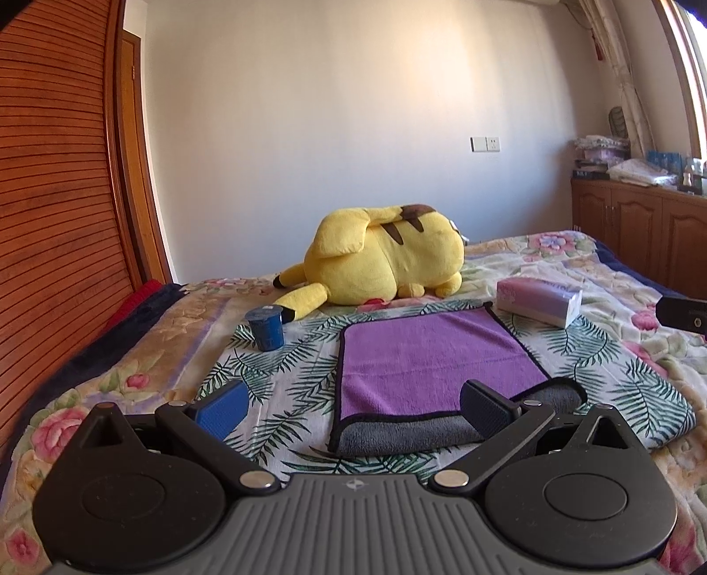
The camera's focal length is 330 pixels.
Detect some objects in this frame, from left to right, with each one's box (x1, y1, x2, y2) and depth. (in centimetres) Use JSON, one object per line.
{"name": "blue cup", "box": [245, 305, 284, 352], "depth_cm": 51.9}
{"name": "yellow plush toy", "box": [274, 205, 464, 322], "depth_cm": 69.1}
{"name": "purple towel", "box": [329, 306, 549, 455], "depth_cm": 40.9}
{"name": "white wall socket", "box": [471, 137, 488, 152], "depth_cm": 150.3}
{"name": "white wall socket", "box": [486, 137, 501, 152], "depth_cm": 149.6}
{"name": "purple tissue pack", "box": [496, 277, 582, 329], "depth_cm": 47.1}

